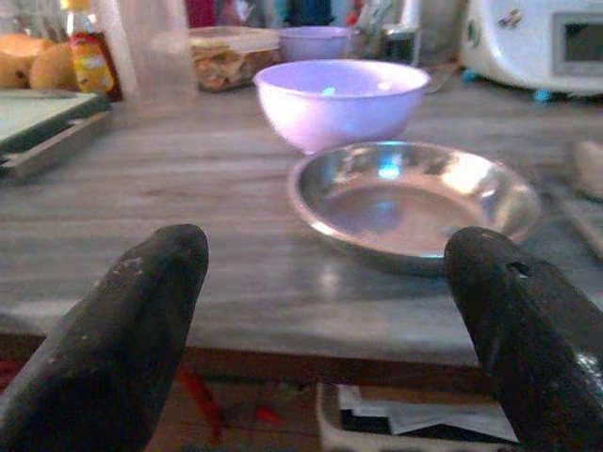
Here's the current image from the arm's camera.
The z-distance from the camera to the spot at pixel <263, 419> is 87.1 centimeters.
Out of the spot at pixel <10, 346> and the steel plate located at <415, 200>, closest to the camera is the spot at pixel <10, 346>.
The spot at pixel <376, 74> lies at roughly 40.0 centimeters from the camera.
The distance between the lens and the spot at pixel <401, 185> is 30.2 centimeters.
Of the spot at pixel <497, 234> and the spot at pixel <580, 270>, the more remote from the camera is the spot at pixel <580, 270>.
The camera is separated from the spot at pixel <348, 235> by 21.2 centimeters.
